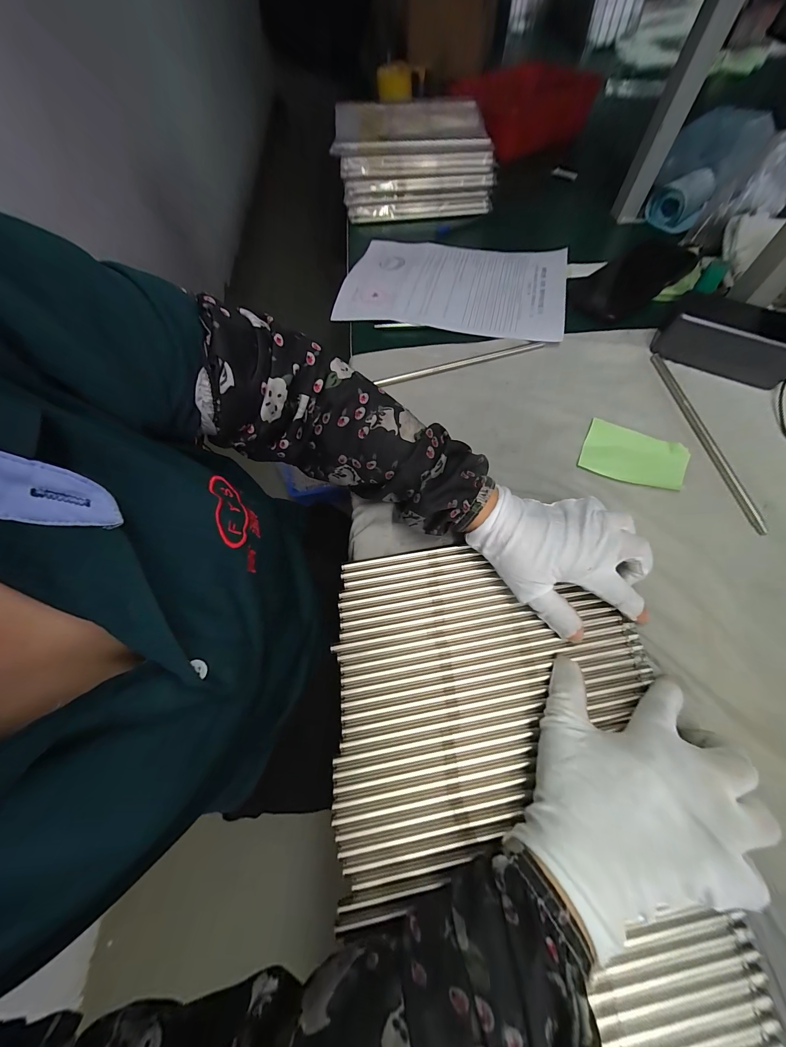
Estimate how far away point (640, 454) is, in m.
0.322
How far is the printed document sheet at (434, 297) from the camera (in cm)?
45.8
